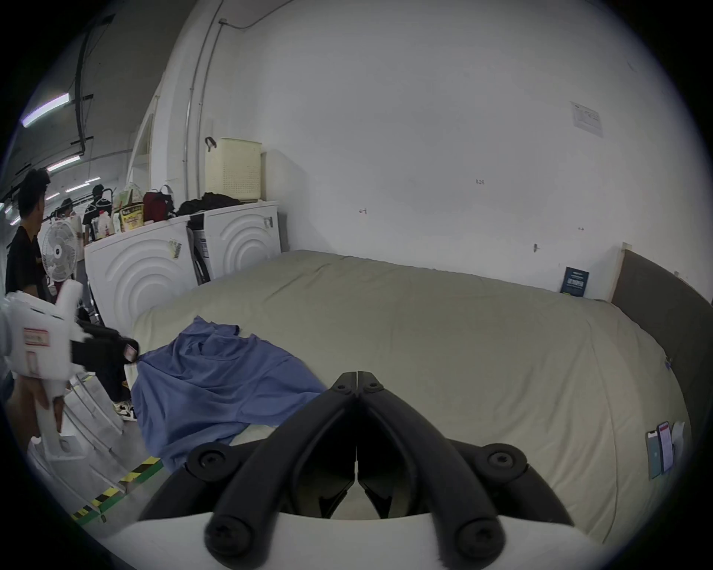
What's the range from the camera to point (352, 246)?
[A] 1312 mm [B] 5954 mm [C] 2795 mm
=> A
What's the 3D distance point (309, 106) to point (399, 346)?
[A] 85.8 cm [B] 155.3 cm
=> B
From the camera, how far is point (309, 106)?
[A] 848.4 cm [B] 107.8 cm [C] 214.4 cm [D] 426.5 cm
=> B
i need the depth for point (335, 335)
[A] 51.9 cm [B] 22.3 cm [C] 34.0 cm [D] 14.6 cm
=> A
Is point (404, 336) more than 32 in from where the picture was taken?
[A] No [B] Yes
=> A
